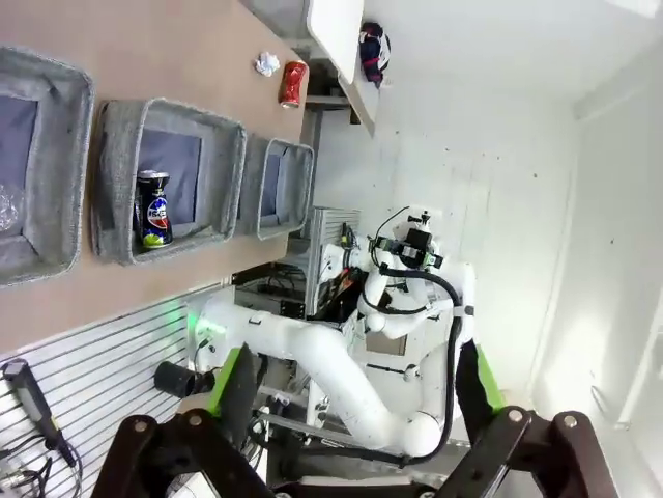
- the spot at (116,409) or the spot at (539,162) in front: the spot at (116,409)
- the spot at (240,51) z-depth: 0.697 metres
- front-most of the spot at (569,304), the spot at (257,184): the spot at (257,184)
- spatial distance the spot at (257,184) to the spot at (142,256): 0.335 metres
- the spot at (142,256) camera range: 0.462 metres
- camera range to the spot at (229,66): 0.676 metres
- measured distance the spot at (229,66) to the spot at (240,51): 0.055 metres
